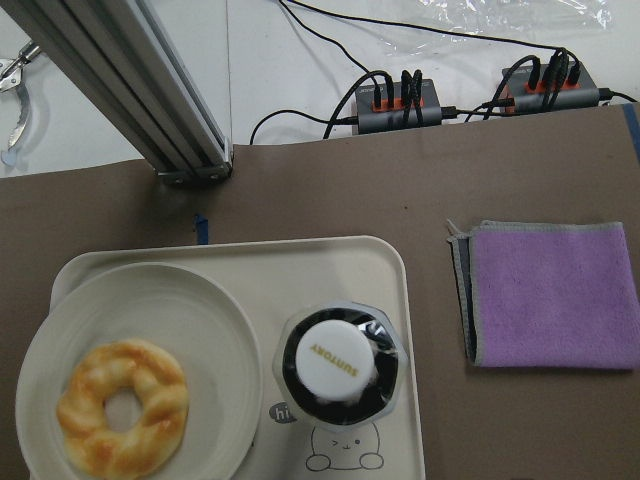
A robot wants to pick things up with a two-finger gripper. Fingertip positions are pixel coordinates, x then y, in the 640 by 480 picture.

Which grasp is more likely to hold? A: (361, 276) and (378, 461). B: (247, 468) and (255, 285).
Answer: A

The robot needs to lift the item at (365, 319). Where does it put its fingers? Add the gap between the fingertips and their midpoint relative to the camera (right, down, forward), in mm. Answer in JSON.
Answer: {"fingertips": [[283, 435], [396, 298]], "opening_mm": 86, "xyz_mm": [10, 62, 227]}

